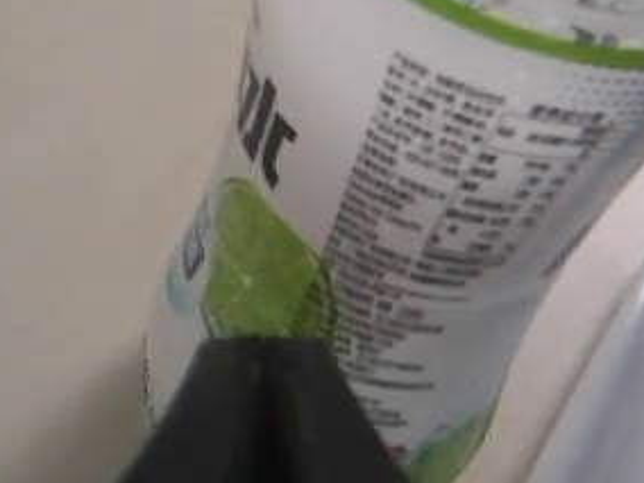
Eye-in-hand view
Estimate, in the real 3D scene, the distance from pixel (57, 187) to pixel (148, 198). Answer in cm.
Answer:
2.2 centimetres.
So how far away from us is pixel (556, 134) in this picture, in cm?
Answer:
13.3 centimetres.
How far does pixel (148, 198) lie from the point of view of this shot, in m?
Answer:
0.273 metres.
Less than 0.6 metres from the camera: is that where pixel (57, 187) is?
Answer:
Yes.
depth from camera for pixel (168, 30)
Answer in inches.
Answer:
12.3 inches.
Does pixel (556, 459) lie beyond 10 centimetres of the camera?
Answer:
Yes.
